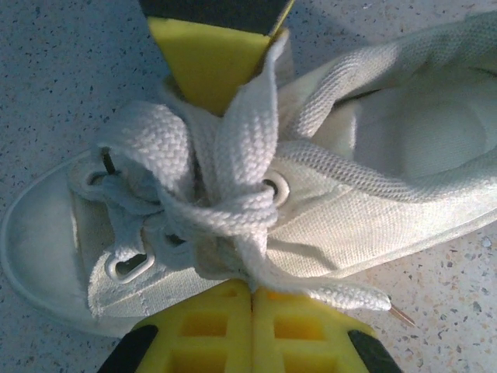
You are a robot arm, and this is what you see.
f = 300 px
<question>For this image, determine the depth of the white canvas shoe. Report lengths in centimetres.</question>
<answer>13.4 cm</answer>
